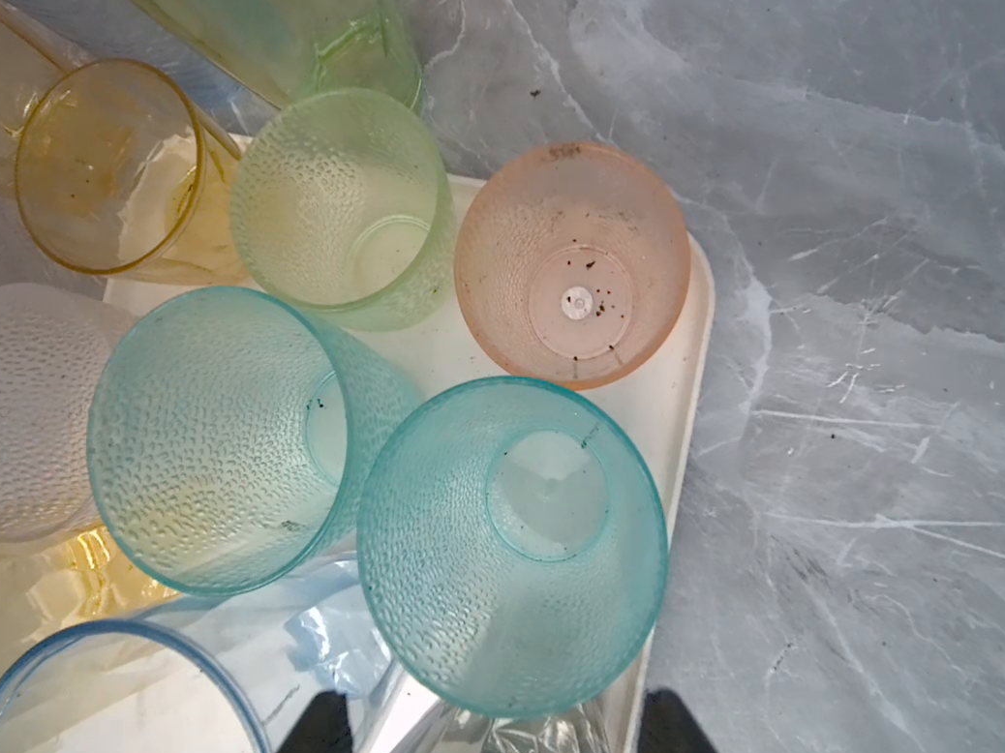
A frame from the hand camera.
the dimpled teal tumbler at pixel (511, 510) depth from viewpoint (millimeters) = 166
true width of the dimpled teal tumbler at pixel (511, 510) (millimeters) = 77
